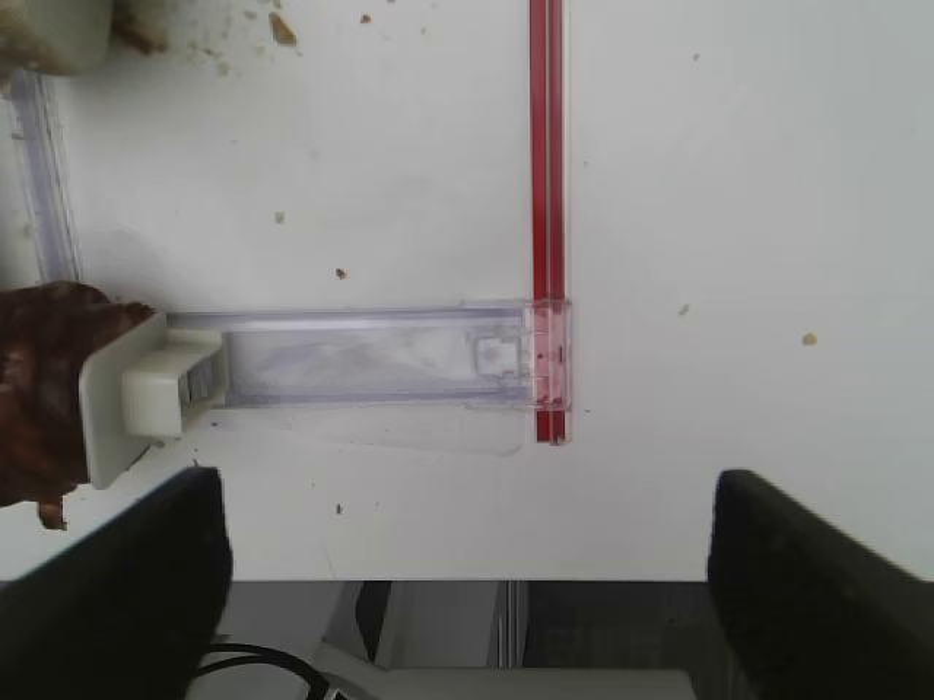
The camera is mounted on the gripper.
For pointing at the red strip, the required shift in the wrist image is up.
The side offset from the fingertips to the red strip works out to 25 millimetres to the right.
